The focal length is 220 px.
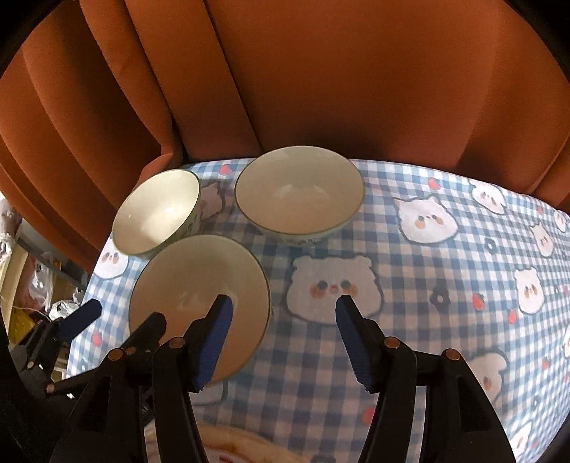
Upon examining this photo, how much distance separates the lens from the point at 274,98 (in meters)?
0.242

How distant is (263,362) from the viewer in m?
0.186

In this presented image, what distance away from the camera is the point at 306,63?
7.55 inches

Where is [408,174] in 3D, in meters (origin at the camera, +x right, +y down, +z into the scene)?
(0.193, -0.108, 0.289)

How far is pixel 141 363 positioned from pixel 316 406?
16.4cm

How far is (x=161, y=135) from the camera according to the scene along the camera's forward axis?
25.3cm

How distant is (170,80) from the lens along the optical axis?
19.1 cm

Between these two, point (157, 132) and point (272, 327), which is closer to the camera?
point (272, 327)

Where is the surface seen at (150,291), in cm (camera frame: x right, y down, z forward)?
(-12.0, 4.3, 16.9)

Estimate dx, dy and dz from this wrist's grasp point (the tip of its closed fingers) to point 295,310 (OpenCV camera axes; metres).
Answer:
(0.011, 0.029, 0.081)

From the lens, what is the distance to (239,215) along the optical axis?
28.1 cm

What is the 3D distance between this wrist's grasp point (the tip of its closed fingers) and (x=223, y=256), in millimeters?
74

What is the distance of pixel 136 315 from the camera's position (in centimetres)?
15.1

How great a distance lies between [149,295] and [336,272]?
0.187 m

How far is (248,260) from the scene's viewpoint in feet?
0.538

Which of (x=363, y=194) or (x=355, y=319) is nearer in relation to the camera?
(x=355, y=319)

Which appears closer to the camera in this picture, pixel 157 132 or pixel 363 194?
pixel 363 194

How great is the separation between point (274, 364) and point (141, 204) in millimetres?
249

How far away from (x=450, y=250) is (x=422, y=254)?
47 millimetres

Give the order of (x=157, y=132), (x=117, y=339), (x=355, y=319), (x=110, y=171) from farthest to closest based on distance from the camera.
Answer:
(x=110, y=171) → (x=157, y=132) → (x=117, y=339) → (x=355, y=319)

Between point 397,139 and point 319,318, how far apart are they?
0.274 metres

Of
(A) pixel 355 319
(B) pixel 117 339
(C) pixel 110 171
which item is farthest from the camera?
(C) pixel 110 171

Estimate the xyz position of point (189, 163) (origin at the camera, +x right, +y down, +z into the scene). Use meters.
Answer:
(-0.173, -0.148, 0.358)

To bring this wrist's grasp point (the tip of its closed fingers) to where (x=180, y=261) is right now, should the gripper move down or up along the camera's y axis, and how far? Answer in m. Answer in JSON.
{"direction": "up", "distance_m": 0.021}

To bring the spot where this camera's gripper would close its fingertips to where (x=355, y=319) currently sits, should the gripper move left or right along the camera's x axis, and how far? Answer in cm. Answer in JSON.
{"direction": "right", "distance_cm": 2.9}

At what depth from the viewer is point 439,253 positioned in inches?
8.70

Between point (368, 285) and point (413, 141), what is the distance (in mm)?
231
